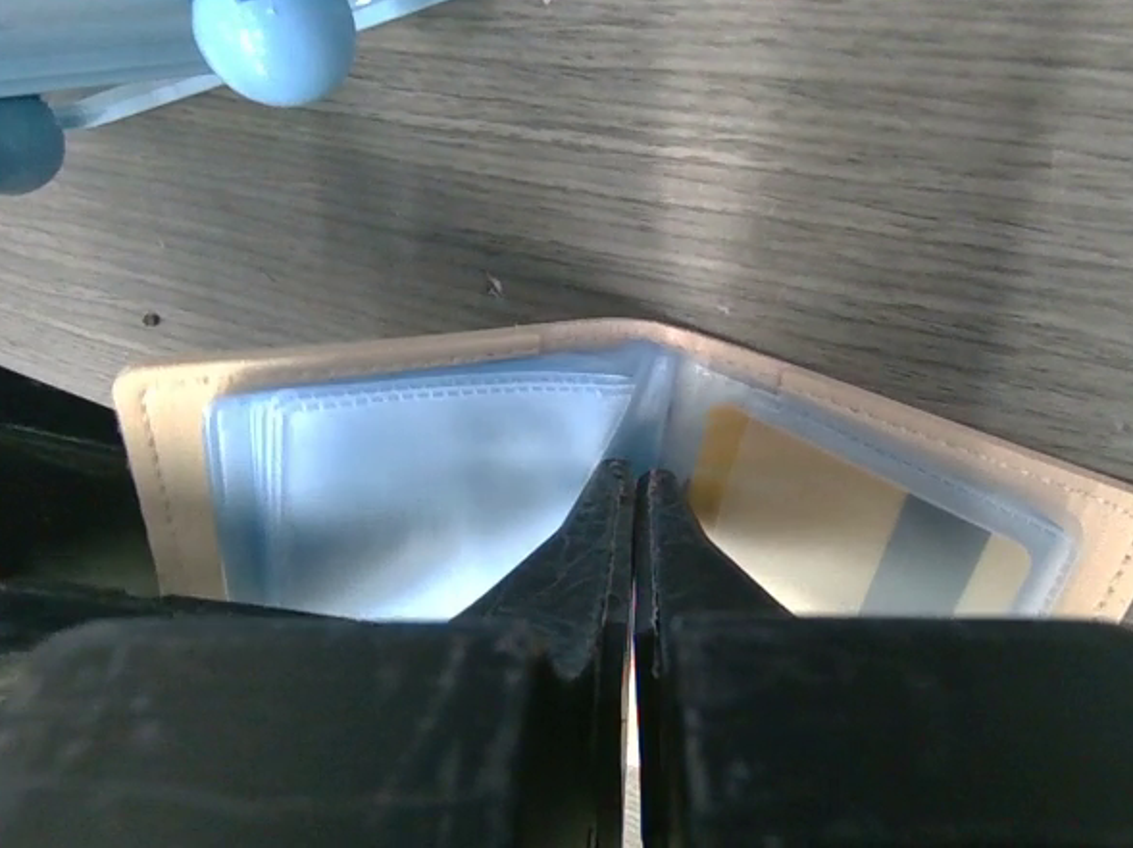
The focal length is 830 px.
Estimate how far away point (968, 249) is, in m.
0.113
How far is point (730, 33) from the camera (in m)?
0.117
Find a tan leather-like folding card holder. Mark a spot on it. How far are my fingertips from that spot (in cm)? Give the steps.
Where the fingertips would meet: at (635, 483), depth ≈ 14.9 cm
Tan leather-like folding card holder: at (412, 483), depth ≈ 13.3 cm
Forward = object depth - fingertip depth = 13.3 - 14.9 = -1.6 cm
Right of the fingertips ≈ -3.5 cm
Down from the fingertips ≈ -0.2 cm
Distance = √(forward² + right² + down²) = √((-1.6)² + (-3.5)² + (-0.2)²) = 3.9 cm
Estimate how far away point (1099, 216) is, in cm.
10.5
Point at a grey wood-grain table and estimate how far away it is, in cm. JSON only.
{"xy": [987, 177], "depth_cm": 10.9}
